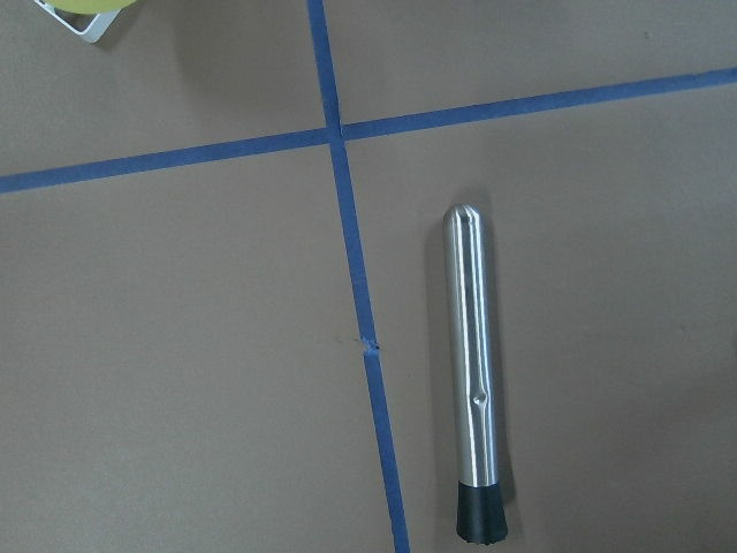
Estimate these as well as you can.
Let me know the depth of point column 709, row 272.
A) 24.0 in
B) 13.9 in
B)
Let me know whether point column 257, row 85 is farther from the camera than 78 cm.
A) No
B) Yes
A)
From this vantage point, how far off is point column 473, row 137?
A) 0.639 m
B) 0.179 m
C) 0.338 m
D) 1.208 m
C)
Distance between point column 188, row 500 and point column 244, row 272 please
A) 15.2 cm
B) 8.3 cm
A)
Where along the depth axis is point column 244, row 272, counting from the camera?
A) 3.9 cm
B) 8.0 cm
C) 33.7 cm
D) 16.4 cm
C)
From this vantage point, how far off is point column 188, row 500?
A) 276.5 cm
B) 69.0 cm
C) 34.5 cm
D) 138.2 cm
C)
